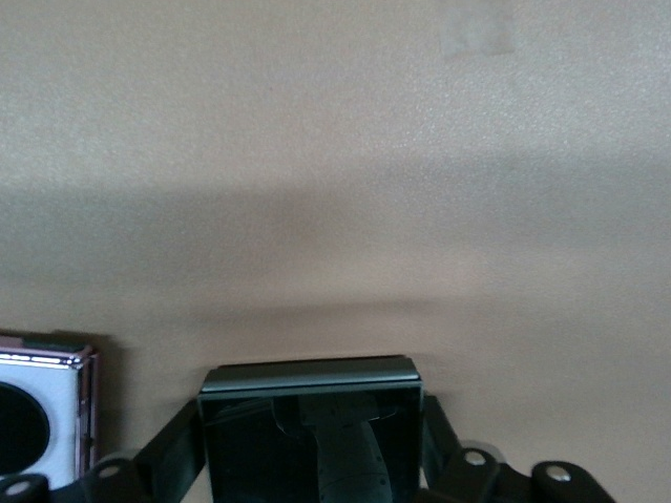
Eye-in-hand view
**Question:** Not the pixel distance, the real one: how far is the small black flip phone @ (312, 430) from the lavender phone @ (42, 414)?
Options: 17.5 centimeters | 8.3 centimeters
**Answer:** 8.3 centimeters

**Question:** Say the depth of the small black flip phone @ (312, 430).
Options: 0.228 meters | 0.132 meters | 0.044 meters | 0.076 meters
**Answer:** 0.132 meters

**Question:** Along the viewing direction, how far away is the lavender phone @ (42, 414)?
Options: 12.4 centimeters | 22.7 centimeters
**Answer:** 12.4 centimeters

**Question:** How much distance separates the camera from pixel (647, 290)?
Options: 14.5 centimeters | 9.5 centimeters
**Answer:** 14.5 centimeters

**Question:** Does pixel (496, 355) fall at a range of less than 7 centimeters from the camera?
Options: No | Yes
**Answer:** No

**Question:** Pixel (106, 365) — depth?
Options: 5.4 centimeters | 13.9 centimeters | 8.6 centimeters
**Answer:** 13.9 centimeters

